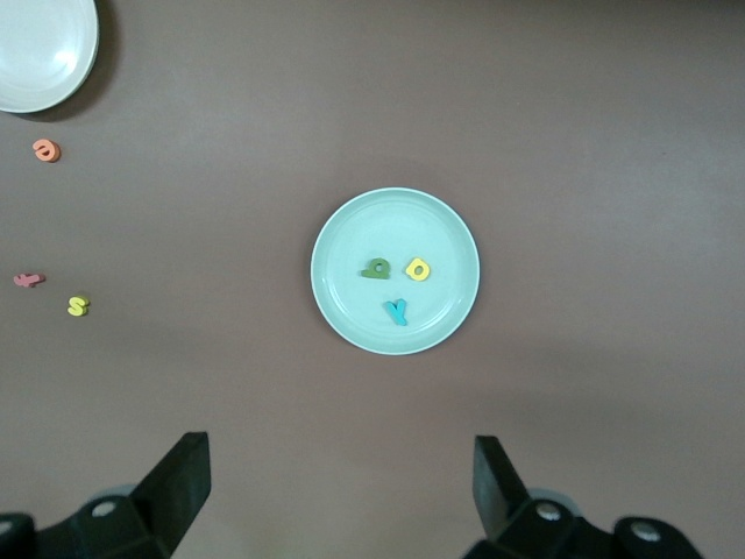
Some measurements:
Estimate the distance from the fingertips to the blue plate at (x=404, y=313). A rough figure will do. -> 396 millimeters
